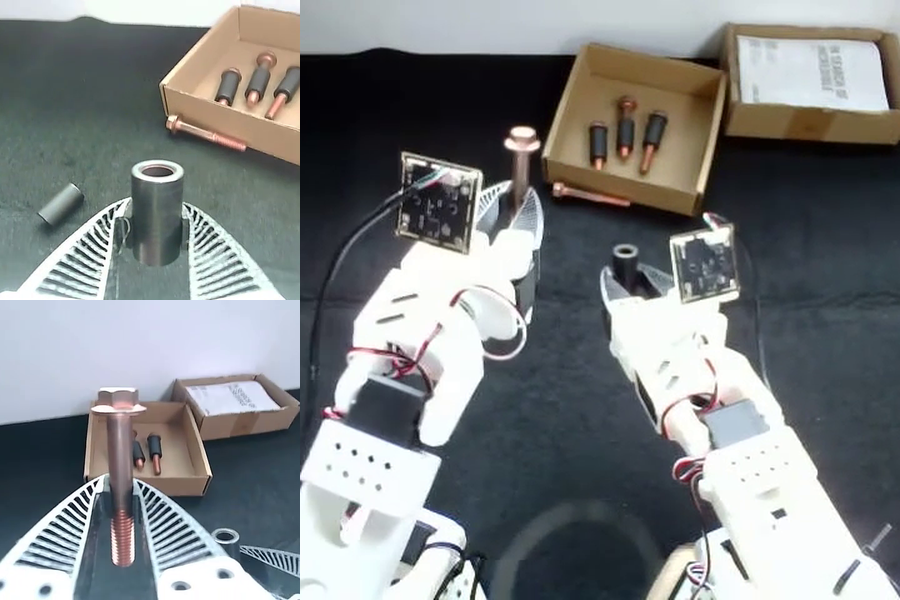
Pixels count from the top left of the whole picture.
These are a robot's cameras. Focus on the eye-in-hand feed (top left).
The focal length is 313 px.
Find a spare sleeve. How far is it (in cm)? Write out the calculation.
Pixel: (60, 204)
Opposite edges: (45, 221), (78, 190)
Apparent span = sqrt((78 - 45)^2 + (221 - 190)^2) = 45 px
Actual span ≈ 3.7 cm
Depth = focal length * actual span / apparent span = 313 * 3.7 / 45 = 25.7 cm
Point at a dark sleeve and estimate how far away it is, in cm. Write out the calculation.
Pixel: (157, 210)
Opposite edges: (157, 159), (157, 265)
Apparent span = 265 - 159 = 106 px
Actual span ≈ 4.1 cm
Depth = focal length * actual span / apparent span = 313 * 4.1 / 106 = 12.1 cm
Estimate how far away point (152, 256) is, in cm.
11.9
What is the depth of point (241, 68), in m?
0.35
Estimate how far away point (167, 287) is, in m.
0.23
